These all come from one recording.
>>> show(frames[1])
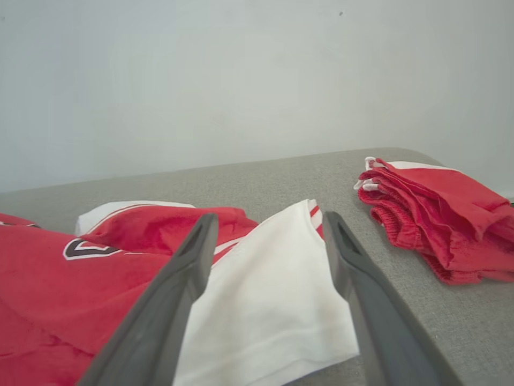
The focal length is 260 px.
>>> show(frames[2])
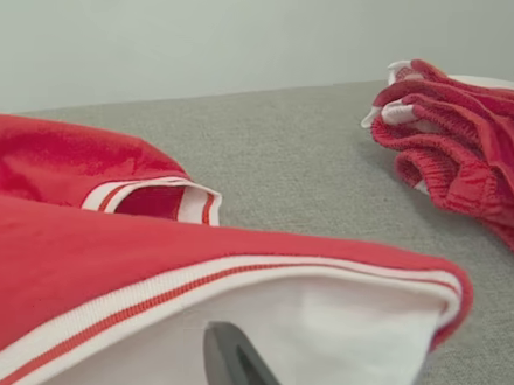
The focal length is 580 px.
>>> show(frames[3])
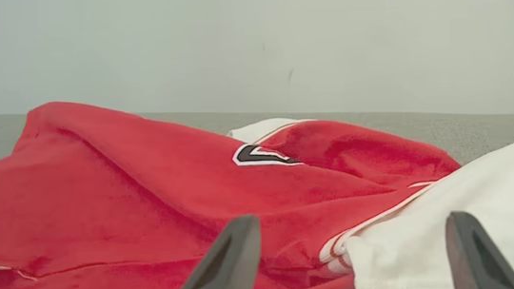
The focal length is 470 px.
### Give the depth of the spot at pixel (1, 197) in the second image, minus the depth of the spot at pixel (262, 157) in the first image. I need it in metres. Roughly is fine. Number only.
-0.41

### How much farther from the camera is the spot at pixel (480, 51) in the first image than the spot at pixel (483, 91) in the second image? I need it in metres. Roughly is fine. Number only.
0.18

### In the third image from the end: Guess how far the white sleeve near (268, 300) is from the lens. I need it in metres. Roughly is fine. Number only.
0.15

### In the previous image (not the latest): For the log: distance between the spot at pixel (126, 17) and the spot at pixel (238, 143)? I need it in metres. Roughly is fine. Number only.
0.30

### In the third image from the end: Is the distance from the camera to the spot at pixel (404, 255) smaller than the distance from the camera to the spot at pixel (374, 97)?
Yes.

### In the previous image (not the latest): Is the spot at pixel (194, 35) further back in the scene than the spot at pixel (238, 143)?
Yes.

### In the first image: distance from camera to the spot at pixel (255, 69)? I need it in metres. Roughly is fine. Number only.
0.52

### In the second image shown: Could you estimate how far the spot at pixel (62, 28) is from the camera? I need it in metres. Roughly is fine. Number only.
0.60

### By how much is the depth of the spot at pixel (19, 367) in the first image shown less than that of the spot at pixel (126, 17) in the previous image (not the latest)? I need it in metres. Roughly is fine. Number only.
0.44

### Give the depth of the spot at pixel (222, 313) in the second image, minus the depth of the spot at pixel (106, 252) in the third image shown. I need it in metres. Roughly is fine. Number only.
-0.14

